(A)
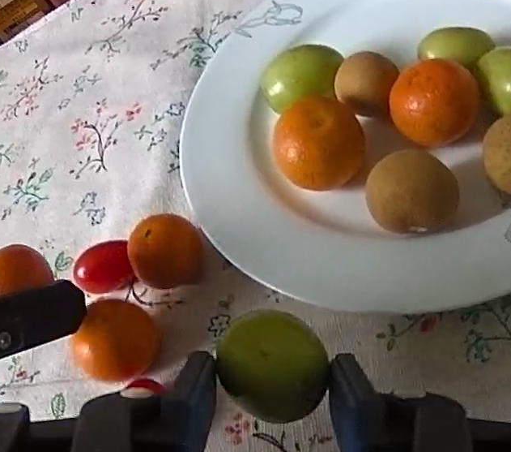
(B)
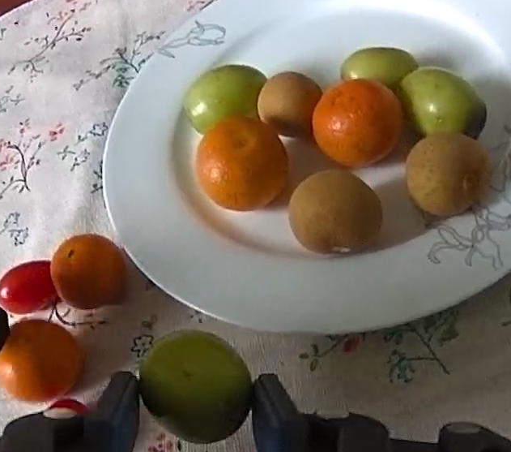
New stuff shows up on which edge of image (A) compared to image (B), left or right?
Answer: Left
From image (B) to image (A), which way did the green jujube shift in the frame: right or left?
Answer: Right
